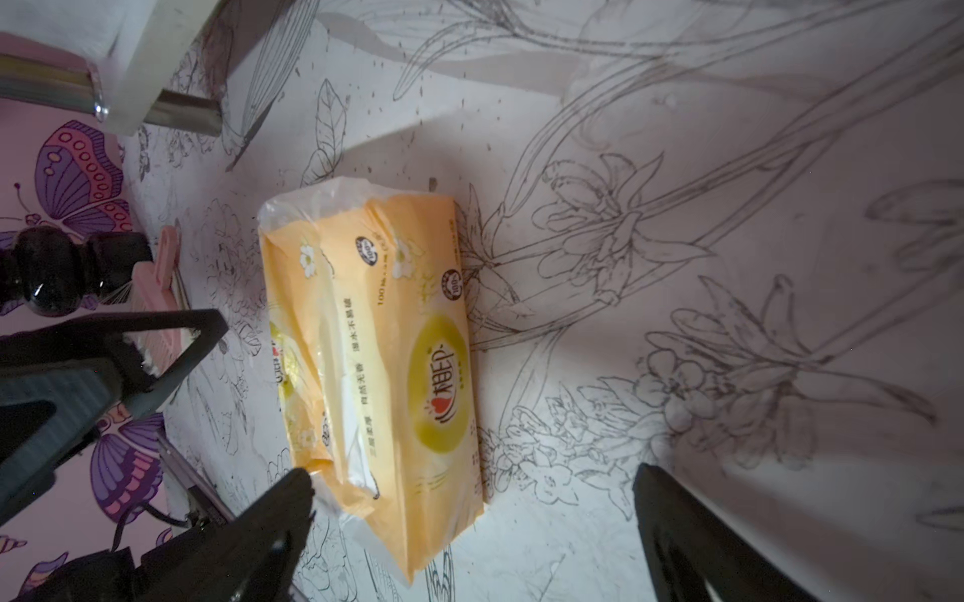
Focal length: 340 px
### How much lateral travel brings the tool tip in line with the pale yellow tissue pack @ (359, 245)?
I need to move sideways to line up with the pale yellow tissue pack, and the move is 0.037 meters to the left.

### Report the distance the pale yellow tissue pack lies ahead of the fingertips along the gripper's heading.
Along where the gripper points, the separation between its tips and the pale yellow tissue pack is 0.040 meters.

